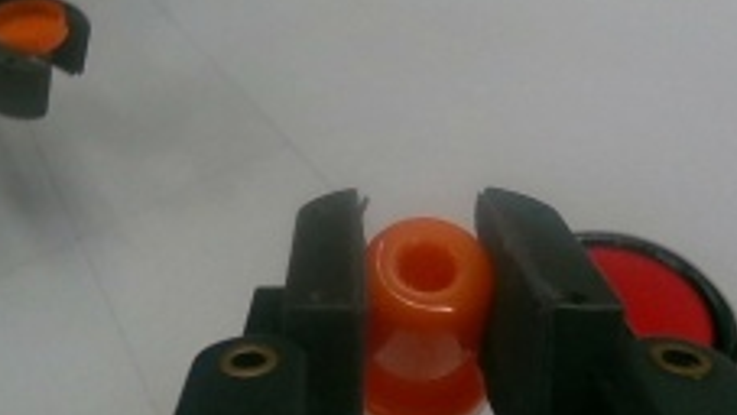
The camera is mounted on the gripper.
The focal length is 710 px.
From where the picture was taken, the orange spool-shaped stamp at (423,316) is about 3.2 in away.
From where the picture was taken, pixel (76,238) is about 10.7 in away.
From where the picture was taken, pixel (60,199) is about 11.5 in away.
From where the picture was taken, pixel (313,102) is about 12.6 in away.
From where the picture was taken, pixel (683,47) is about 12.4 in away.
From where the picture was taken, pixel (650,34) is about 12.8 in away.
